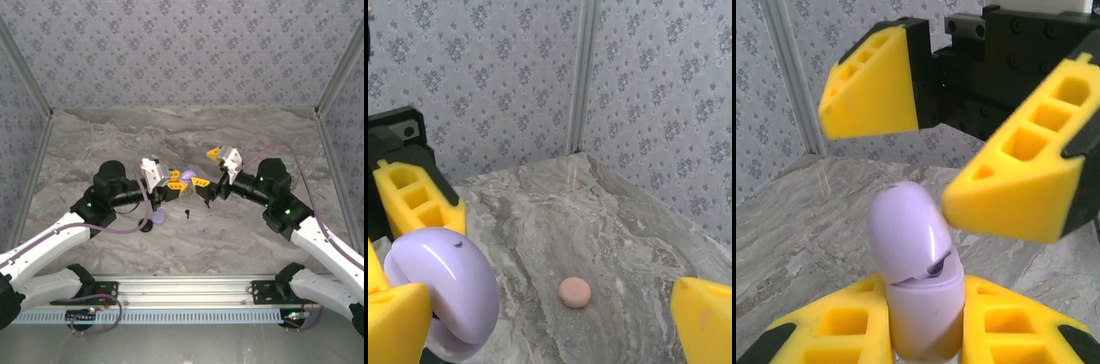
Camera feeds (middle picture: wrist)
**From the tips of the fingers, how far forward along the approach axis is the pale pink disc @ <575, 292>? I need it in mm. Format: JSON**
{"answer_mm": 262}

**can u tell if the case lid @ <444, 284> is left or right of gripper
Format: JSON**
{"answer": "left"}

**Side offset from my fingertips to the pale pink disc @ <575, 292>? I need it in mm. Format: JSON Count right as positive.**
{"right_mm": 41}

